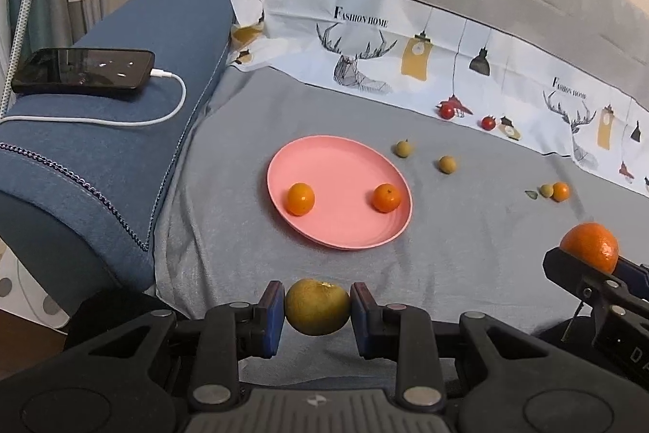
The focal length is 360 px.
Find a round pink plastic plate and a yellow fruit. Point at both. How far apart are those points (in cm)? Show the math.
Round pink plastic plate: pixel (343, 171), depth ≈ 52.1 cm
Yellow fruit: pixel (317, 308), depth ≈ 12.9 cm
Gap across the image ≈ 9.3 cm
Depth gap = 52.1 - 12.9 = 39.2 cm
Distance = sqrt(gap across the image^2 + depth gap^2) = sqrt(9.3^2 + 39.2^2) = 40.3 cm
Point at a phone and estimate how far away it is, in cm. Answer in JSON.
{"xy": [116, 73], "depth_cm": 31.0}
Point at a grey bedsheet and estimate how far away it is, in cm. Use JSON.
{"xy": [477, 238], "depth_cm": 49.9}
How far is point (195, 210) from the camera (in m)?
0.409
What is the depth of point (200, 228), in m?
0.403
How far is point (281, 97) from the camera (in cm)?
61.2
